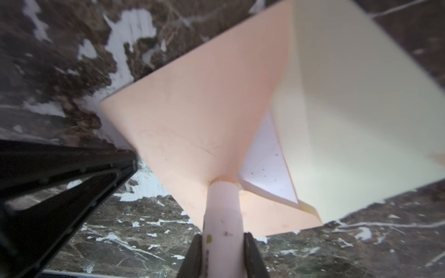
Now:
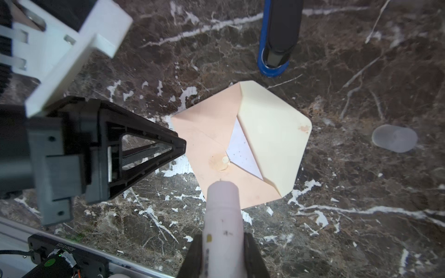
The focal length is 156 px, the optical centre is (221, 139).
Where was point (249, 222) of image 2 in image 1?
[264, 240]
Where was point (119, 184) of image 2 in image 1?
moved
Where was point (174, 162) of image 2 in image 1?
[135, 183]
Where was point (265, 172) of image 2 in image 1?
[302, 195]
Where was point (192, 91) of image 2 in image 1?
[139, 28]
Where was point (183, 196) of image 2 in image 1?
[161, 221]
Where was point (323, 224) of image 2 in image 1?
[363, 238]
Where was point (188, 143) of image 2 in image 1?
[154, 156]
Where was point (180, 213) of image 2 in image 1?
[162, 238]
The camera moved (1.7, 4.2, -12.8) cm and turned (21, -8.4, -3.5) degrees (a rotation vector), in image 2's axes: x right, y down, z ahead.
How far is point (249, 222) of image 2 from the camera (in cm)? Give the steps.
In image 1: (264, 240)
Lens distortion: small, but non-square pixels can throw off triangulation
Depth ≈ 24.4 cm
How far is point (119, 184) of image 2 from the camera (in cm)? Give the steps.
In image 1: it moved, so can't triangulate
Depth ≈ 12.7 cm
